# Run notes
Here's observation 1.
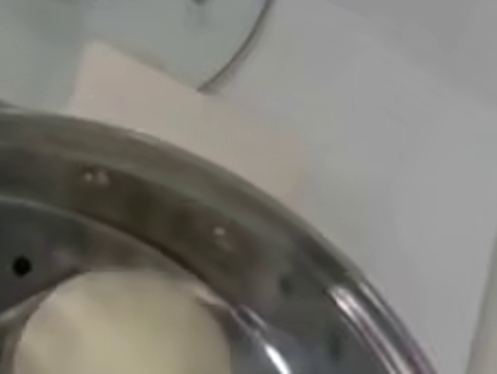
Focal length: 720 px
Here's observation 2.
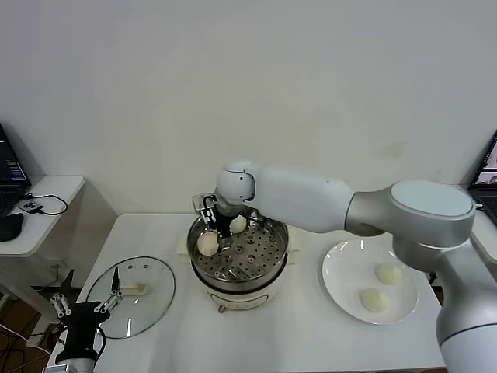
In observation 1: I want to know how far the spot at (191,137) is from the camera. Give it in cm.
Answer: about 45.3 cm
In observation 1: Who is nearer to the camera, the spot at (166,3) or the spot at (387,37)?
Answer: the spot at (166,3)
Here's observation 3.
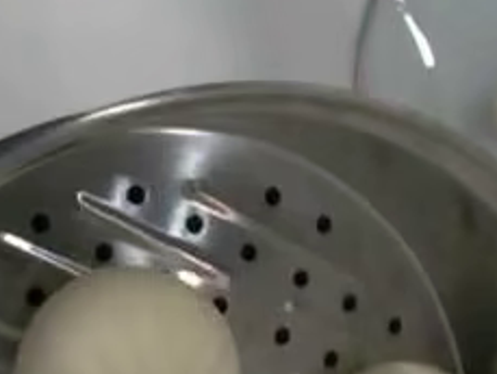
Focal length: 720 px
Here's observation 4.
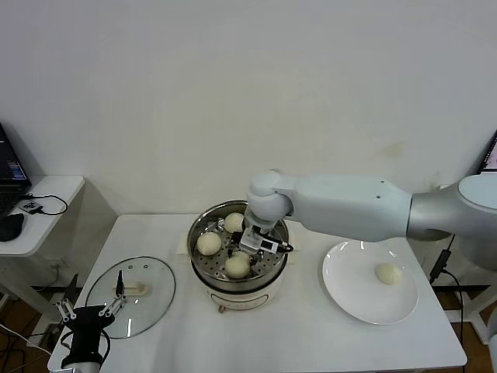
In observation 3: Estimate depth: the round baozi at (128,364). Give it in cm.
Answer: about 22.2 cm
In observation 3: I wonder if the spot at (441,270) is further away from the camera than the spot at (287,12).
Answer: no
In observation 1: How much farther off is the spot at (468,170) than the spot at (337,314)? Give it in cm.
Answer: about 29.9 cm
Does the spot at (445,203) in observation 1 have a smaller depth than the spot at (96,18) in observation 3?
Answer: no
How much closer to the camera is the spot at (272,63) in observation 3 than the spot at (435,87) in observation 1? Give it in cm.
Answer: 10.0 cm
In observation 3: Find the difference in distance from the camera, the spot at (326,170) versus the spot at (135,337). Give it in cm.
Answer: about 6.3 cm
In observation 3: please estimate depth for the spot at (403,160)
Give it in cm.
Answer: about 26.5 cm
